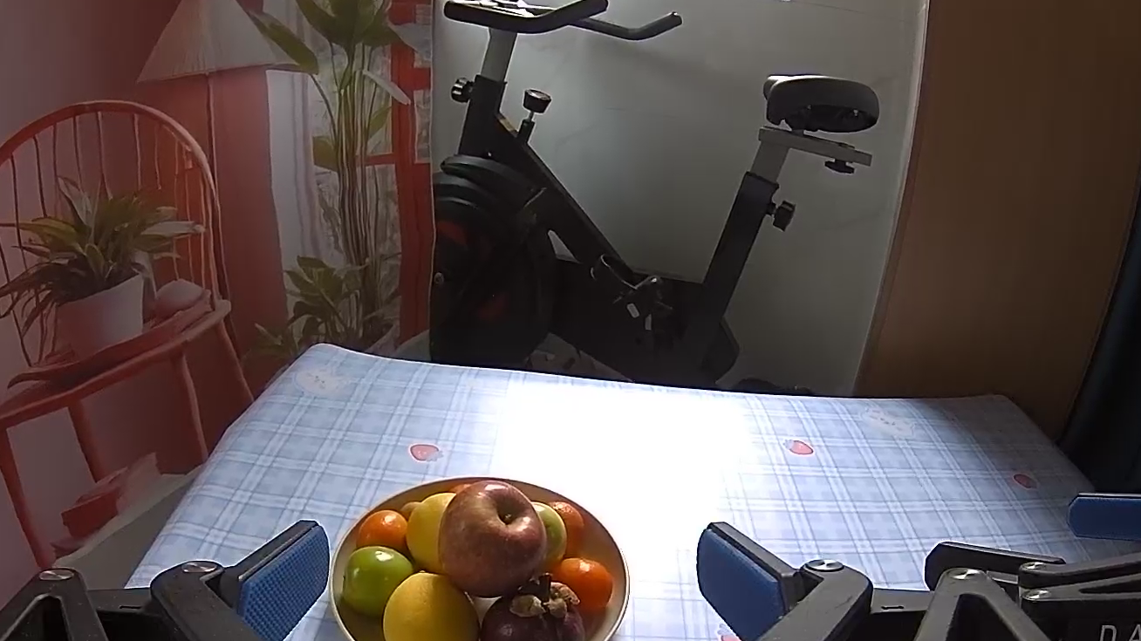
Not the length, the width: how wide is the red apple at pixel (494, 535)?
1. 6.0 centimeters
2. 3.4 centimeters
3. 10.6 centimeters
1

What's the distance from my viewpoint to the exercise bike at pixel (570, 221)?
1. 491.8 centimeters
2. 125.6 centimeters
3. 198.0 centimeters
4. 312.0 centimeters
2

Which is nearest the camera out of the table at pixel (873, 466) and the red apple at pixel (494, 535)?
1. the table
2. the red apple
2

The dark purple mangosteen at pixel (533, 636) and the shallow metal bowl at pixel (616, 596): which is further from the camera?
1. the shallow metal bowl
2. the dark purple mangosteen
1

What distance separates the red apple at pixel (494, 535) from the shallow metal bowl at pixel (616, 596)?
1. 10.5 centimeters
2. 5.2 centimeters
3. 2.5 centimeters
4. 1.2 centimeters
1

